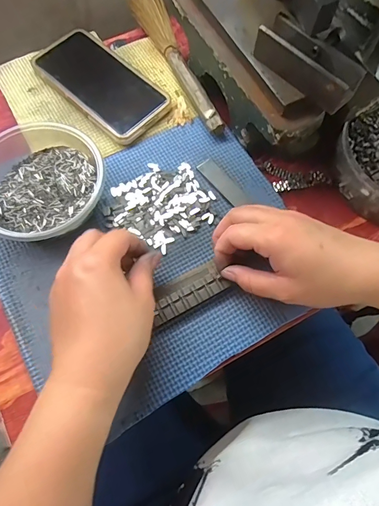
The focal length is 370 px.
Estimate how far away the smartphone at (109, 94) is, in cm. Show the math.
Edges: (52, 43), (150, 127)
Physical span across the line of sight: about 14.0 cm
Span in the image = sqrt((150 - 52)^2 + (127 - 43)^2) = 129 px
Distance = focal length * physical span / span in the image = 370 * 14.0 / 129 = 40.2 cm
